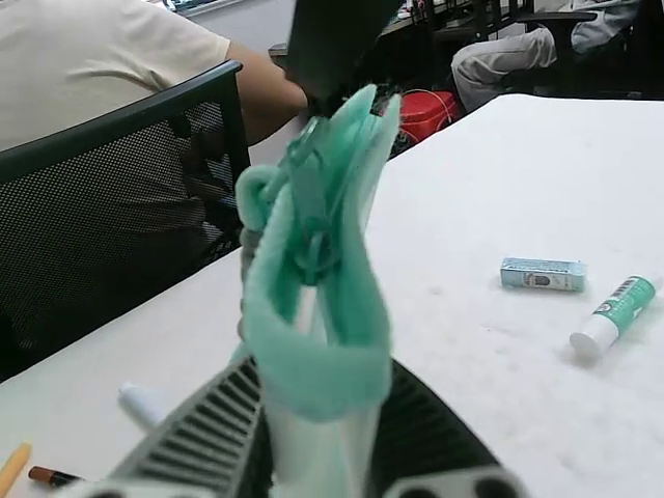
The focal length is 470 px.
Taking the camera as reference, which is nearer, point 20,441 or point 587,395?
point 587,395

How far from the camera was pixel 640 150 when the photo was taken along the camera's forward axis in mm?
473

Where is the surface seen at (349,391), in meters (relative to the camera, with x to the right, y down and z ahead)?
(0.003, 0.027, 0.091)

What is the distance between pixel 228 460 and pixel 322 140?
8.1 centimetres

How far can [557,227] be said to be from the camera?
40.0 cm

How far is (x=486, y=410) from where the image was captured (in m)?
0.273

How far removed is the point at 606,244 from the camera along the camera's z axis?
372 mm

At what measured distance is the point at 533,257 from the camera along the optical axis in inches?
14.70

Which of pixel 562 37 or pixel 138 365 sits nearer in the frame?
pixel 138 365

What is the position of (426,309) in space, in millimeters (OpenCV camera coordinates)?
(72, 44, 357)

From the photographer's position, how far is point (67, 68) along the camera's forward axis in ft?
2.045

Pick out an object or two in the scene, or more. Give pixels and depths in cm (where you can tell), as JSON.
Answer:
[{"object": "small blue-green box", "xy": [542, 272], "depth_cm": 33.6}, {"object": "glue stick", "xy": [613, 317], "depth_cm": 29.1}, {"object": "green zip pouch", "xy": [322, 311], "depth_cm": 10.7}, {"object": "dark mesh chair", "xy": [115, 218]}]

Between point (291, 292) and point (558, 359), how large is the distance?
0.241 metres

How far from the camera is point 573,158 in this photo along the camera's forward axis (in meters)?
0.485

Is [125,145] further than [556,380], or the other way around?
[125,145]

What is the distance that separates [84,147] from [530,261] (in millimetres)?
494

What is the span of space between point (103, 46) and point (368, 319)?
70.9 centimetres

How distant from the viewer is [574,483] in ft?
0.744
